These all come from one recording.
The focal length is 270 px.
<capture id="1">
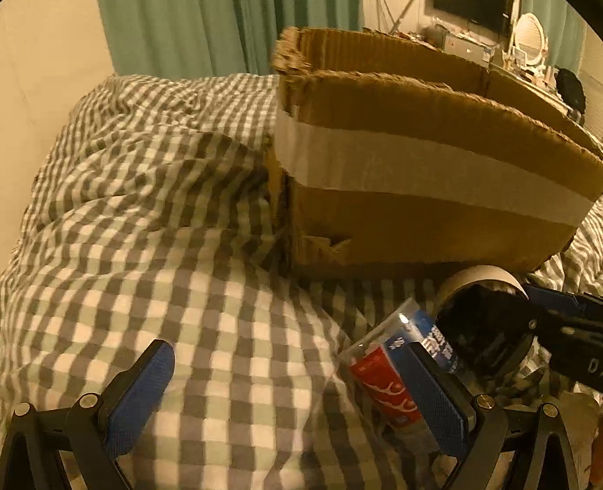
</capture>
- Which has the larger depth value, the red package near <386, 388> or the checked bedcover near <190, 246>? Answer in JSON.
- {"answer": "checked bedcover"}
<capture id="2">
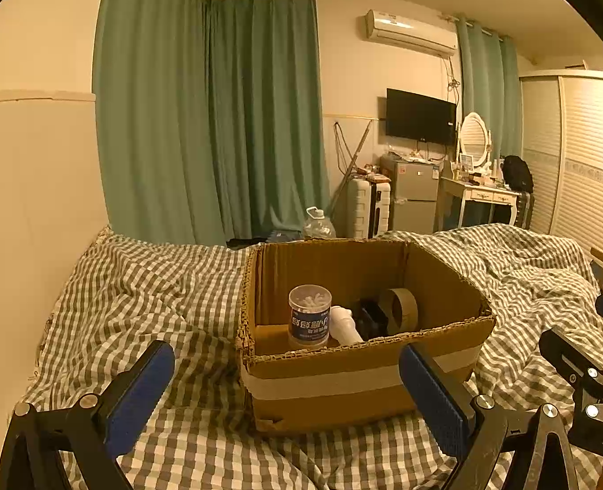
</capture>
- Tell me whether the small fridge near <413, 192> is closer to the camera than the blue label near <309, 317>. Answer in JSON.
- {"answer": false}
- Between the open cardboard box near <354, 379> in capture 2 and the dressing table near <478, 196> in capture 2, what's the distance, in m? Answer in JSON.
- {"answer_m": 2.31}
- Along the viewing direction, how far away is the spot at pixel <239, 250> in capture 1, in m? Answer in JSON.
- {"answer_m": 0.16}
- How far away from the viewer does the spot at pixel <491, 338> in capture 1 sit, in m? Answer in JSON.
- {"answer_m": 0.13}
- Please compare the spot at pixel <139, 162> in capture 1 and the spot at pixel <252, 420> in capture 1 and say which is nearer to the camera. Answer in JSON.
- {"answer": "spot at pixel <252, 420> in capture 1"}
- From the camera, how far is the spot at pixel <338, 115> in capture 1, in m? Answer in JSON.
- {"answer_m": 0.09}
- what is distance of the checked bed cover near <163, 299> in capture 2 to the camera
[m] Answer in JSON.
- {"answer_m": 0.42}
